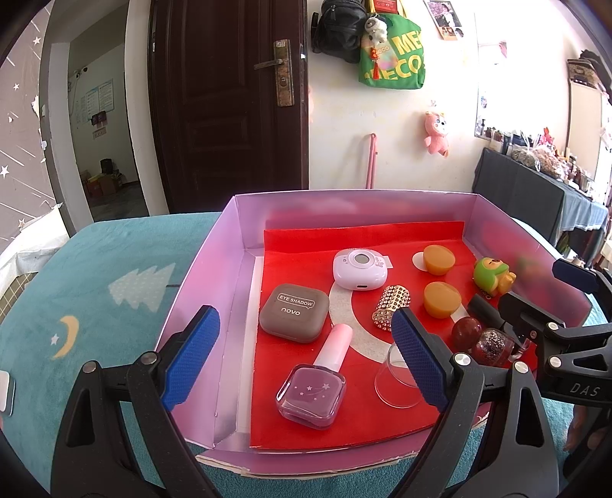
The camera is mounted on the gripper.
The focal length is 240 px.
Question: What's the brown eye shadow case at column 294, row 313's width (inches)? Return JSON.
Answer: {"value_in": 1.8}

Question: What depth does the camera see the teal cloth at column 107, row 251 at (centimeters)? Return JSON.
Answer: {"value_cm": 27.3}

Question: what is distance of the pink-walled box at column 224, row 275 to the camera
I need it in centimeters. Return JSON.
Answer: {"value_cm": 19.3}

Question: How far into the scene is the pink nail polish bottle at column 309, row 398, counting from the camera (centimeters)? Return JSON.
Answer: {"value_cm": 11.0}

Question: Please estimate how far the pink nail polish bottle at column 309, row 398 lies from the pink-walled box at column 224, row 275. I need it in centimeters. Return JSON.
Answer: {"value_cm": 12.4}

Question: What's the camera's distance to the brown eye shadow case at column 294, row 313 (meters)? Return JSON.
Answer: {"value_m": 0.170}

